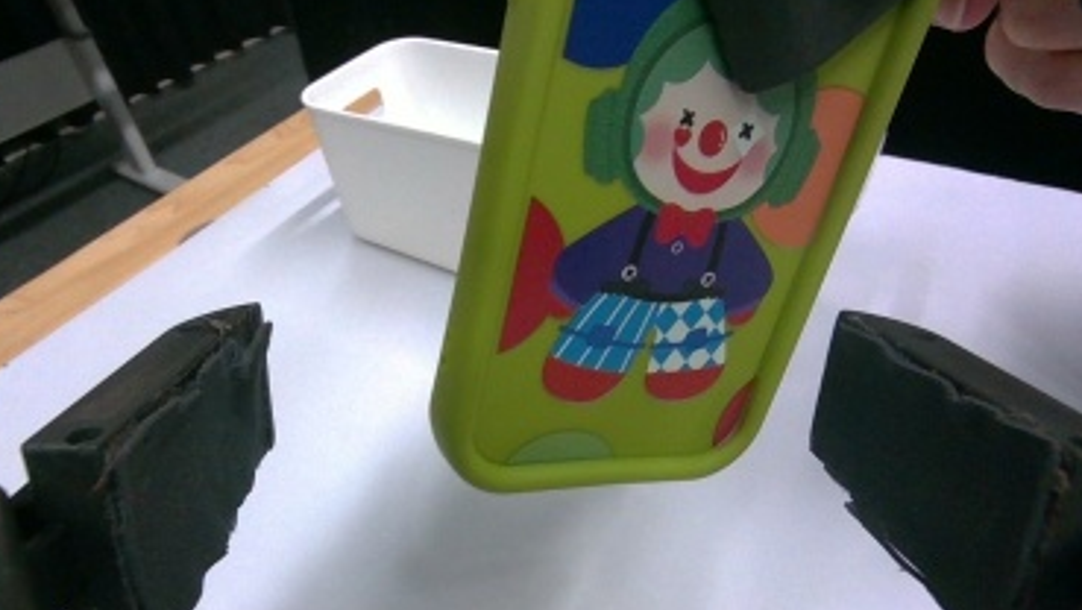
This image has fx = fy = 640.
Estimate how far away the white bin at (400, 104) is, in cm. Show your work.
Physical size: about 12.5 cm
Edges: (370, 239), (406, 40)
Apparent size = sqrt((406 - 370)^2 + (239 - 40)^2) = 202 px
Depth = focal length * physical size / apparent size = 640 * 12.5 / 202 = 39.6 cm
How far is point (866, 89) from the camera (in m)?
0.12
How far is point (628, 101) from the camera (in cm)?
10.1
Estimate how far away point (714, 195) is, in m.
0.11
